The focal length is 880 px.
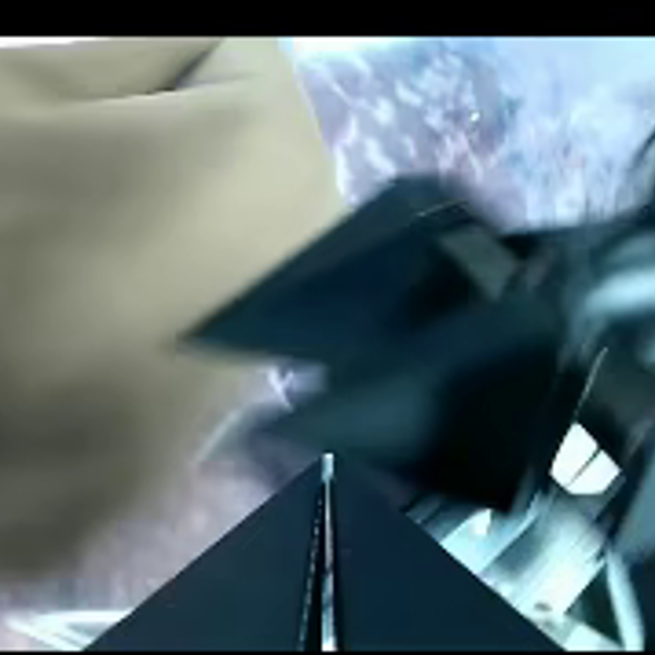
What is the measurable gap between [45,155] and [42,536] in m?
0.176

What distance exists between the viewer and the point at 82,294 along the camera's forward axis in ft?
1.375

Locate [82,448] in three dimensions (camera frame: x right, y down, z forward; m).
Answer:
(-0.117, 0.058, 0.416)

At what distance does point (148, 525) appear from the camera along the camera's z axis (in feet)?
1.443

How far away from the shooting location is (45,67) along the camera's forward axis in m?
0.417

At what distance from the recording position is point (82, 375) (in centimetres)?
41.7

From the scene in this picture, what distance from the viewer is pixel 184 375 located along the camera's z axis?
45.6 cm

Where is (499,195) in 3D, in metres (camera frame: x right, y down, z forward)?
(0.130, -0.100, 0.670)

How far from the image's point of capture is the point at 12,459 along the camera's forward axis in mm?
395

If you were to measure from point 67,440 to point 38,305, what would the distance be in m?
0.065

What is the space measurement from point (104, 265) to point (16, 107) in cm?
8.1

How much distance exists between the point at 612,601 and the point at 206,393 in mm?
451

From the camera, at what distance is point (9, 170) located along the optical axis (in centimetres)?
40.0

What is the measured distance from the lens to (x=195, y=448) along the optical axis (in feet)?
1.509

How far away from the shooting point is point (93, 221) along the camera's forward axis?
0.425 metres

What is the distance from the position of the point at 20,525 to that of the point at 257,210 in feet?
0.684

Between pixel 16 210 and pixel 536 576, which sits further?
pixel 536 576

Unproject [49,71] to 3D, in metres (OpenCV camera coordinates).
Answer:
(-0.131, -0.121, 0.418)

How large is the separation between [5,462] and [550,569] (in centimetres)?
44.9

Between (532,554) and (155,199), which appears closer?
(155,199)

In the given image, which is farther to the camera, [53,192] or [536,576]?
[536,576]
